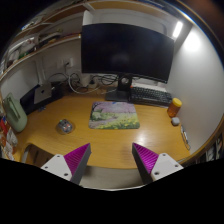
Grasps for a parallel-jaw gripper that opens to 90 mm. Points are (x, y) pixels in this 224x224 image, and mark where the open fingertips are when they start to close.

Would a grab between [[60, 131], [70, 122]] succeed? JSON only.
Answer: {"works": true}

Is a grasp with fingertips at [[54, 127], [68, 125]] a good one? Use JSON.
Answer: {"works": false, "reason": "finger_hits_object"}

